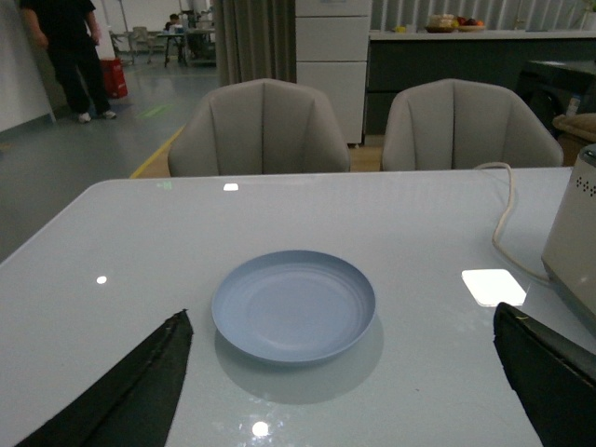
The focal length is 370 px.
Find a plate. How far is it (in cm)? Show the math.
Pixel: (293, 304)
Edges: (211, 307), (375, 307)
Size in pixels = 375 - 211 = 164 px
Actual size ≈ 19.3 cm
Depth = focal length · actual size / size in pixels = 370 · 19.3 / 164 = 43.5 cm
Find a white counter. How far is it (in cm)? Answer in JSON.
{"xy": [419, 234], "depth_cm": 62.2}
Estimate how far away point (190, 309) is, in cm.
46.9
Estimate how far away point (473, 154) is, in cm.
102.5
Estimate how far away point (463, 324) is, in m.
0.440
